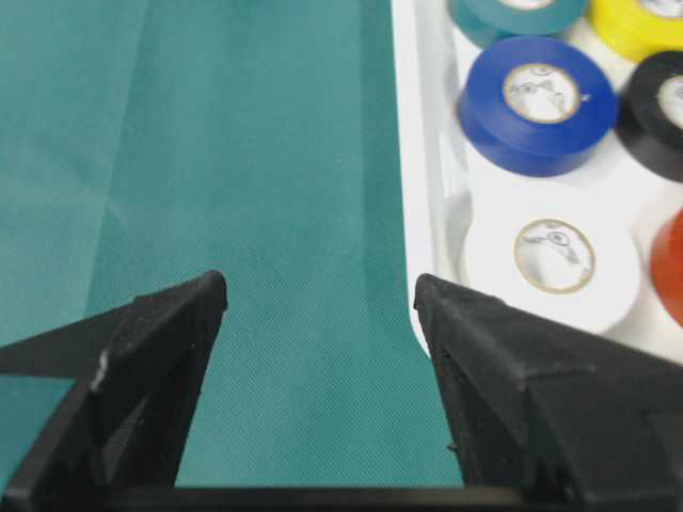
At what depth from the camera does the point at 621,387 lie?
86 mm

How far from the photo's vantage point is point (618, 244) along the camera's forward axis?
0.310 m

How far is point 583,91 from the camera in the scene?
1.133 feet

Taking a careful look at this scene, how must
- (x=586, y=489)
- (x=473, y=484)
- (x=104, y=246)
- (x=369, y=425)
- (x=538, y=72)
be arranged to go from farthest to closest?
(x=538, y=72), (x=104, y=246), (x=369, y=425), (x=473, y=484), (x=586, y=489)

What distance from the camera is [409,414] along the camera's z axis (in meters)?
0.291

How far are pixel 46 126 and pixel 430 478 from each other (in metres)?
0.245

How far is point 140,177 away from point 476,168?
0.164 meters

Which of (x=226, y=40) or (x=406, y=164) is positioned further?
(x=226, y=40)

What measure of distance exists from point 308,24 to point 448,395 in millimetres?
295

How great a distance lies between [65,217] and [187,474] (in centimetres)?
13.2

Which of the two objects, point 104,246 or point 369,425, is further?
point 104,246

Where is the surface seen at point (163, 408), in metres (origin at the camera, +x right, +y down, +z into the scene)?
(-0.031, 0.026, 0.125)

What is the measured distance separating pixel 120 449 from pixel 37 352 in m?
0.029

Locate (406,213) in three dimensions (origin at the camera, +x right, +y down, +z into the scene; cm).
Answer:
(2.9, -2.2, 29.1)

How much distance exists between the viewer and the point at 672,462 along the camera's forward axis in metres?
0.079

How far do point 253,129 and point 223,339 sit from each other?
0.112 metres

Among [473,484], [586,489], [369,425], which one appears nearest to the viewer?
[586,489]

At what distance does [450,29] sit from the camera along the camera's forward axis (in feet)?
1.260

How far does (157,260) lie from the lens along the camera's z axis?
0.313 m

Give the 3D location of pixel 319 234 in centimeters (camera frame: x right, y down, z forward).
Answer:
(-0.8, -1.5, 32.5)

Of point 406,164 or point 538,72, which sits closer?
point 406,164

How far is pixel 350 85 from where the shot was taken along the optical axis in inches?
14.32

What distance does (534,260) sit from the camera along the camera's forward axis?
316mm
